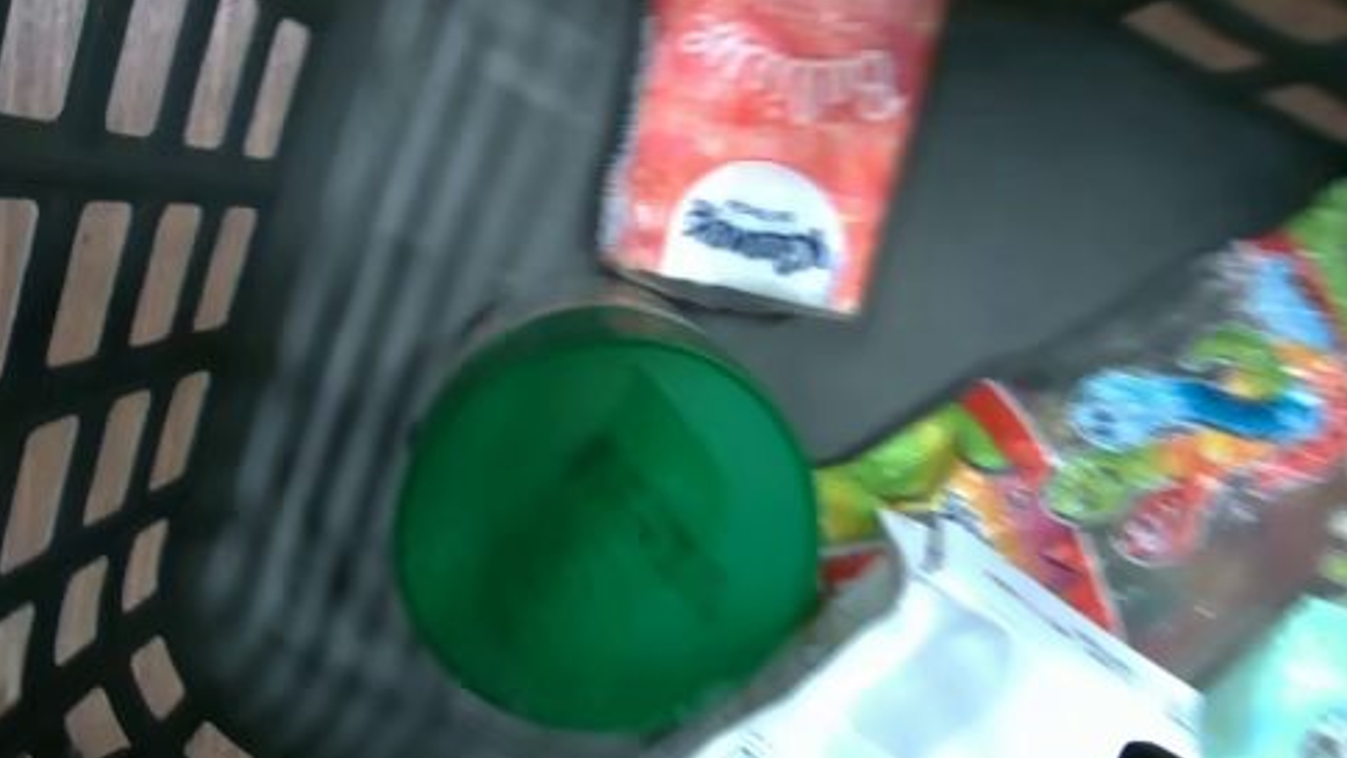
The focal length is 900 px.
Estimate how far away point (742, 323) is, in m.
0.211
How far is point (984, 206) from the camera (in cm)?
20.8
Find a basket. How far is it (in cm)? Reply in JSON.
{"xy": [154, 204], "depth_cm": 13.9}
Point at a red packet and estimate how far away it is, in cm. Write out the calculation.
Location: (784, 70)
Edge pixels: (637, 95), (901, 159)
Apparent size = √((901 - 637)² + (159 - 95)²) = 272 px
True size ≈ 5.3 cm
Depth = focal length · true size / apparent size = 900 · 5.3 / 272 = 17.5 cm
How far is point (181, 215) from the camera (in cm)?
14.9
